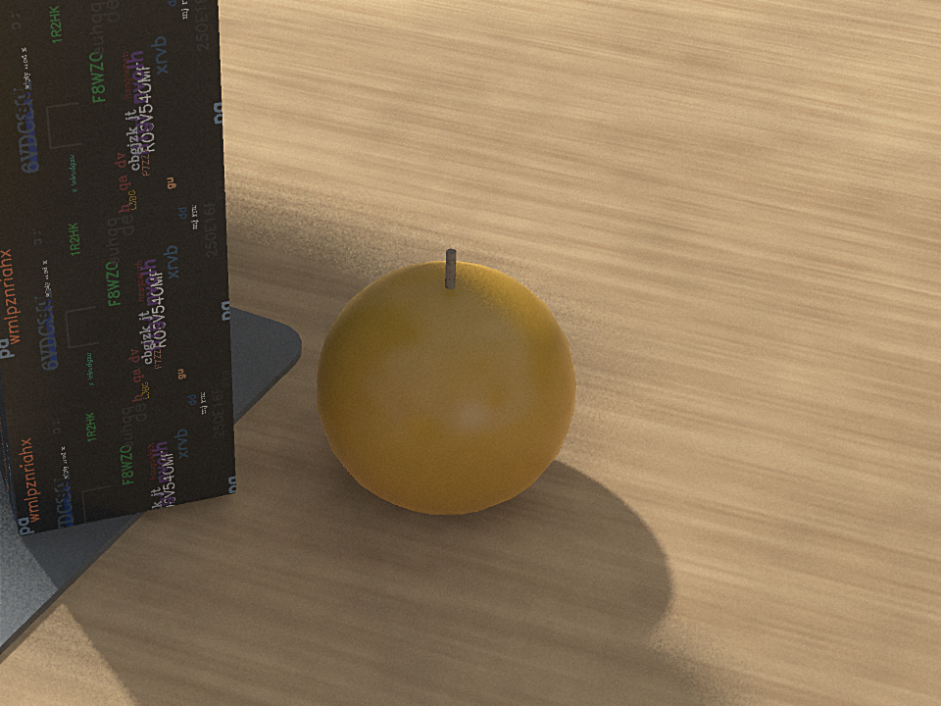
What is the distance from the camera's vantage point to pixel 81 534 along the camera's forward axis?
49.8cm

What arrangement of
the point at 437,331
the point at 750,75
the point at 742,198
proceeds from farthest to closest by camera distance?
1. the point at 750,75
2. the point at 742,198
3. the point at 437,331

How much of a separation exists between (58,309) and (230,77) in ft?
0.859

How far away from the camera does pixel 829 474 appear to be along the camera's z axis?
0.534 m

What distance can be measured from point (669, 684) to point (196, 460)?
131mm

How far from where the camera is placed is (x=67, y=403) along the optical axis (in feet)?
1.572

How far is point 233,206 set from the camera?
637 millimetres

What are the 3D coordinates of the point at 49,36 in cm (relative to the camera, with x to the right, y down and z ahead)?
(-9.0, -6.7, 42.6)

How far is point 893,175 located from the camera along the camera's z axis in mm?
670

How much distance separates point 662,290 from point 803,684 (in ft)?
0.557

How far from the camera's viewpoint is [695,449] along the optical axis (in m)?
0.541

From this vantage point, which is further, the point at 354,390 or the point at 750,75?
the point at 750,75

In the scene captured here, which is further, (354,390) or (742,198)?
(742,198)

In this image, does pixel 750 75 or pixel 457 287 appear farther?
pixel 750 75

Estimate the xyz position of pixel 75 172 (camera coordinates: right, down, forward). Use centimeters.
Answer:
(-8.8, -4.0, 44.6)

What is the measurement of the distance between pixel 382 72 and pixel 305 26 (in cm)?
4.6

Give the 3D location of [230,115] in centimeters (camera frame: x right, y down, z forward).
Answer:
(-8.2, -8.2, 68.7)

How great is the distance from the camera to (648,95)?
0.711 meters

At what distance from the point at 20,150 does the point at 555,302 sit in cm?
20.5

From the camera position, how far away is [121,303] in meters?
0.469

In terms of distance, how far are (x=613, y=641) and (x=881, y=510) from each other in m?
0.091

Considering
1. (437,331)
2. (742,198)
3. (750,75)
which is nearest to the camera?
(437,331)

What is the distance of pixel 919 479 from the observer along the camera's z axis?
1.751 feet
